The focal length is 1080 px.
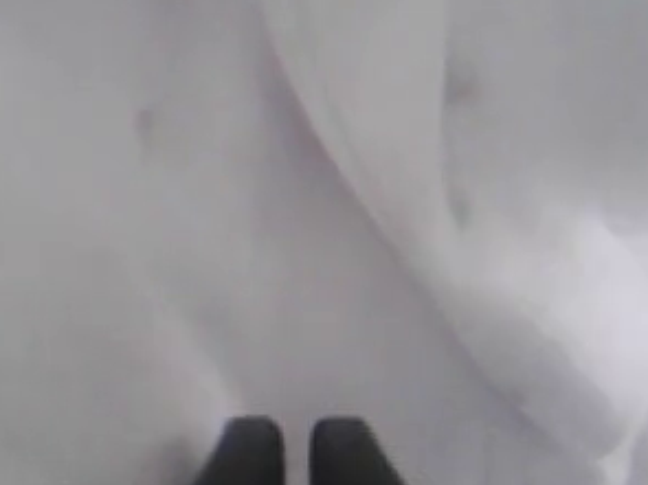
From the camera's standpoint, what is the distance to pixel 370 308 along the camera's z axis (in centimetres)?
14.1

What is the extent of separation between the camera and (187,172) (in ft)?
0.45

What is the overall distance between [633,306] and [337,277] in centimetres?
4.0

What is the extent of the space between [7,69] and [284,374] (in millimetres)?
51

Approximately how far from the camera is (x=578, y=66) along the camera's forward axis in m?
0.15

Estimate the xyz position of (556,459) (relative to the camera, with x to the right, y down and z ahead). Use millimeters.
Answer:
(31, 29, 143)

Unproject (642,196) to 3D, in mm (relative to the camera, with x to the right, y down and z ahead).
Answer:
(43, -6, 148)

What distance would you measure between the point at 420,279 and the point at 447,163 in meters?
0.01

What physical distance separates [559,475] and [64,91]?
0.266 ft

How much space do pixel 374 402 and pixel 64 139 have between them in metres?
0.05

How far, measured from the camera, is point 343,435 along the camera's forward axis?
120 mm

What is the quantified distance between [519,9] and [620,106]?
19mm

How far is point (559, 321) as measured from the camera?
0.464 feet

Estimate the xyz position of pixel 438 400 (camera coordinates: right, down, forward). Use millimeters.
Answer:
(15, 21, 142)

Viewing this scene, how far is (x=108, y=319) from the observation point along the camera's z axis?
0.14 meters

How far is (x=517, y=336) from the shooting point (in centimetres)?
14.1

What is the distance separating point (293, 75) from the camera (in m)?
0.14

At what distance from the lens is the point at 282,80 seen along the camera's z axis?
139 millimetres
